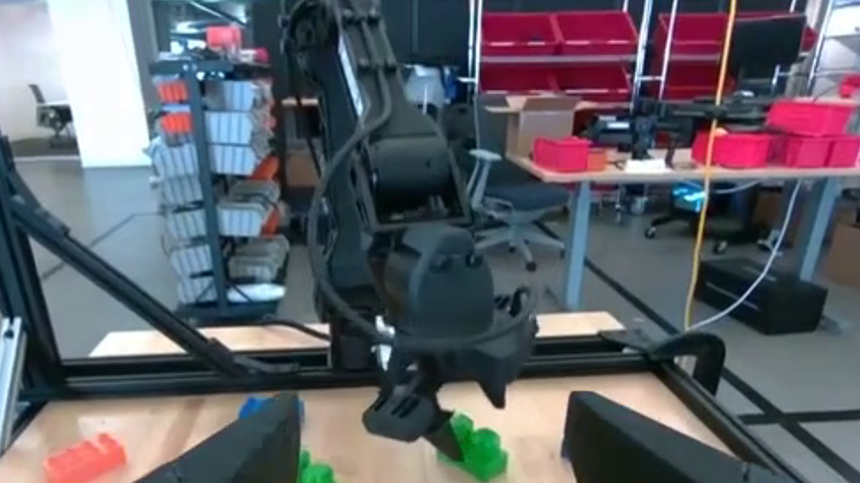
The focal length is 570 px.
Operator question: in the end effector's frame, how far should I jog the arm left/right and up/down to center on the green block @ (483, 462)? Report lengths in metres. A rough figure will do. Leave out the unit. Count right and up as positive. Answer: (0.08, -0.25)
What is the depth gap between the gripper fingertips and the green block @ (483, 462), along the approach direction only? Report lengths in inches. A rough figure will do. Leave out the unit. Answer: 13
